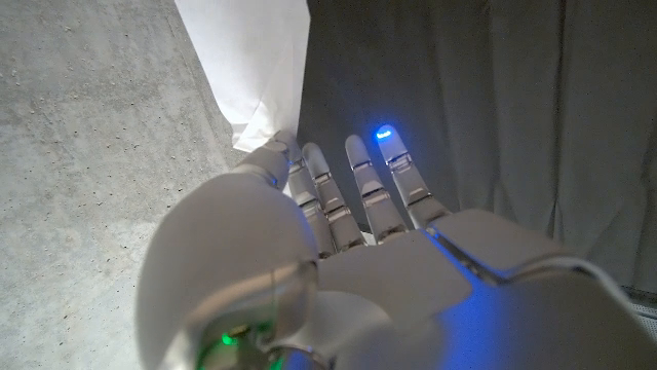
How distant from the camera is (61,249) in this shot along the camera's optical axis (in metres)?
0.541

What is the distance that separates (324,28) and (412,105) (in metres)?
0.286

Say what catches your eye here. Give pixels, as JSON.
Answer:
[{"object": "sheet", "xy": [252, 62]}]

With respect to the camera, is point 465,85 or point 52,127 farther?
point 52,127

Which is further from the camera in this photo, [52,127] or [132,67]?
[132,67]

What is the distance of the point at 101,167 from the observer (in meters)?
0.583

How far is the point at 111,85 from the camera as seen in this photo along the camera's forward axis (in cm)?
59.0

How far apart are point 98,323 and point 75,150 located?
40.9 cm

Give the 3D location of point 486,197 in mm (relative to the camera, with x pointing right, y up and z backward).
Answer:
(345, -13, -485)

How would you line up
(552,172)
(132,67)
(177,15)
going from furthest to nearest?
(177,15) > (132,67) > (552,172)

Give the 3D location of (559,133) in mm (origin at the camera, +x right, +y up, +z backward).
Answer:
(380, 86, -367)

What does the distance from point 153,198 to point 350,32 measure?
0.683 metres

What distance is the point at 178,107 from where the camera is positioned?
2.315 feet

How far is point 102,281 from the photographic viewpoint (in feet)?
1.963

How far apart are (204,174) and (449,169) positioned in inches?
28.91

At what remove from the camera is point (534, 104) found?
373 millimetres

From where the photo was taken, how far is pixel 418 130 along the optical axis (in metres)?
0.523

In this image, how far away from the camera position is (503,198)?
1.519ft
